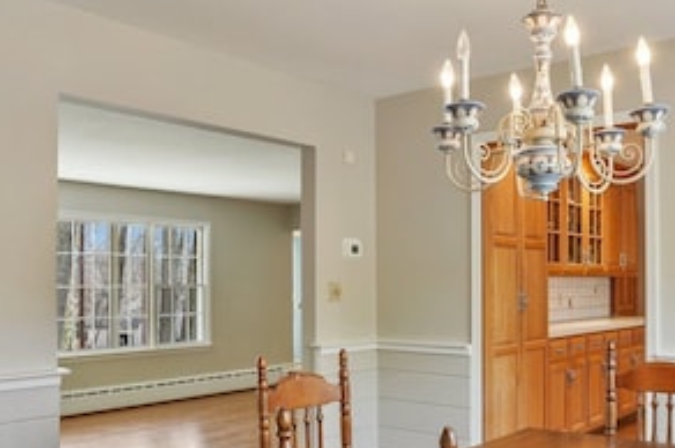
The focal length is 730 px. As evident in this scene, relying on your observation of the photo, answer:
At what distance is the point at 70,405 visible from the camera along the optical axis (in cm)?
715

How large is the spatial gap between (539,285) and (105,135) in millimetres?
3268

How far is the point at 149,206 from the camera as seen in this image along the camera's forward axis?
8245 millimetres

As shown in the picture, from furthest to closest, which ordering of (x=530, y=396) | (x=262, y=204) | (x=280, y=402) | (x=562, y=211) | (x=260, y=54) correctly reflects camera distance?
(x=262, y=204)
(x=562, y=211)
(x=530, y=396)
(x=260, y=54)
(x=280, y=402)

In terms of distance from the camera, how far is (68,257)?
7.60 m

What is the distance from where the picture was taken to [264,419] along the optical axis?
218cm

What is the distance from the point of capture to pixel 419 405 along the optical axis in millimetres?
4307

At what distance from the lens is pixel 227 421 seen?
684 cm

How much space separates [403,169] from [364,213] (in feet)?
1.20

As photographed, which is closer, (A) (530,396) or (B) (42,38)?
(B) (42,38)

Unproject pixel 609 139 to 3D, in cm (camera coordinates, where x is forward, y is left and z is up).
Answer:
(195, -75, 23)

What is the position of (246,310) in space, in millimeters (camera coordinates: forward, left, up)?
(8980, 1094, -1084)

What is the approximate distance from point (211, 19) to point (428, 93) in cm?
152

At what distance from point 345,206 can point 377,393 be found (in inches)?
46.9

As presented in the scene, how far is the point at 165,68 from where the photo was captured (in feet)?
11.8

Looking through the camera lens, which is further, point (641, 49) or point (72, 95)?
point (72, 95)

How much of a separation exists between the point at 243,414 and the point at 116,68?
15.1ft

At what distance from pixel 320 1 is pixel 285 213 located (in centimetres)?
647

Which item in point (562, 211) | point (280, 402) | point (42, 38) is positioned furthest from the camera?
point (562, 211)

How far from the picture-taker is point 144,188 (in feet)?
26.6

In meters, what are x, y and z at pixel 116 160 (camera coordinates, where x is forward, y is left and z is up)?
(6.47, 1.86, 0.52)

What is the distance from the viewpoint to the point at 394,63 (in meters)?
3.95

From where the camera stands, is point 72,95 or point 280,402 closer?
point 280,402
